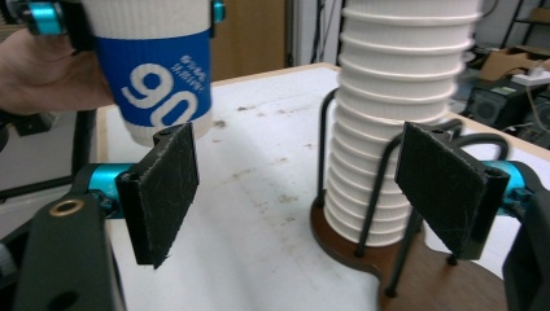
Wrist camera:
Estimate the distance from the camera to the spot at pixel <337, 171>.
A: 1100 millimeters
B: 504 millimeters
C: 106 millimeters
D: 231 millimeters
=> D: 231 millimeters
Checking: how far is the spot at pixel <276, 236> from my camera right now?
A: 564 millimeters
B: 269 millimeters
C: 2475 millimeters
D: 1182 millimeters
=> B: 269 millimeters
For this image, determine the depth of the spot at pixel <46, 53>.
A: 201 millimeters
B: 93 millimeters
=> A: 201 millimeters
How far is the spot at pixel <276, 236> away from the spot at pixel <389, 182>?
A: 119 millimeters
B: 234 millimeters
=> A: 119 millimeters
